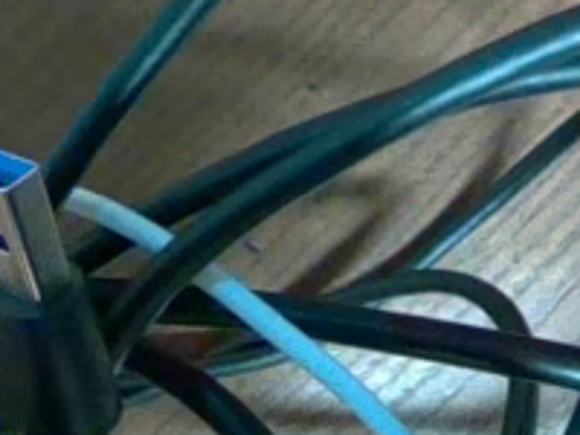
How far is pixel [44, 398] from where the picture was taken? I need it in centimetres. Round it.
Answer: About 9 centimetres from the camera.
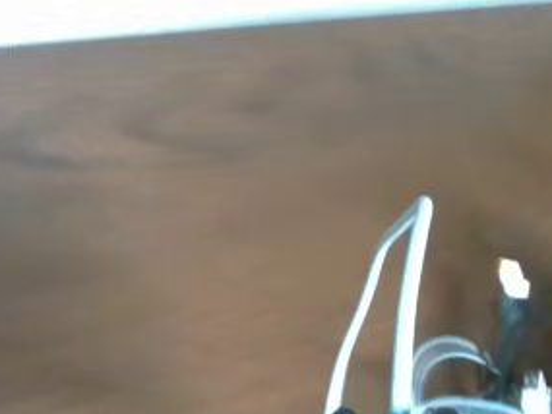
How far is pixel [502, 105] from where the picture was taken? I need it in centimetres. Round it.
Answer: About 69 centimetres from the camera.
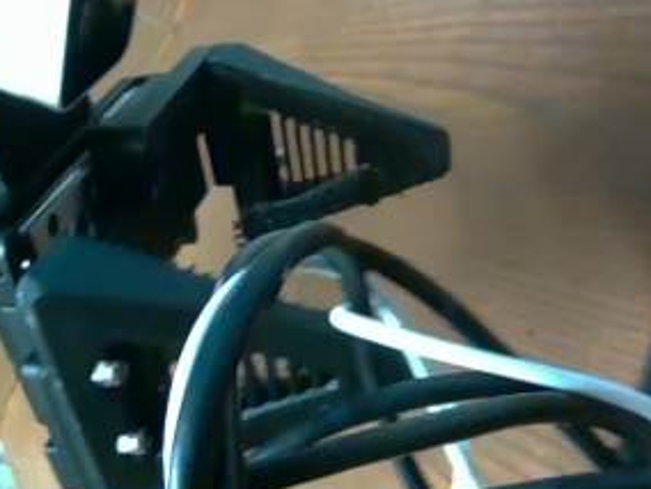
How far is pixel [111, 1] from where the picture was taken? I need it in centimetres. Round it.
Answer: About 17 centimetres from the camera.
